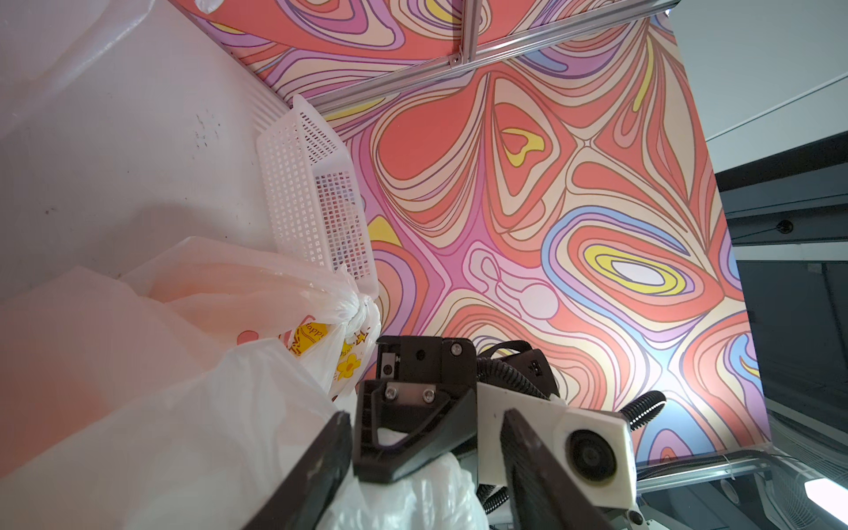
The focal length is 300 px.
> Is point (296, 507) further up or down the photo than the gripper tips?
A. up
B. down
B. down
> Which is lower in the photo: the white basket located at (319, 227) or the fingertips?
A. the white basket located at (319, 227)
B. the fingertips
B. the fingertips
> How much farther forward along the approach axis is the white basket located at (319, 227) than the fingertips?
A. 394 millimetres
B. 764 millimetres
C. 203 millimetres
A. 394 millimetres
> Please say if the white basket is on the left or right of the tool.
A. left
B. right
A. left
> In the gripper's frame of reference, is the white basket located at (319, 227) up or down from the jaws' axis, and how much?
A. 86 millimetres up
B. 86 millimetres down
B. 86 millimetres down
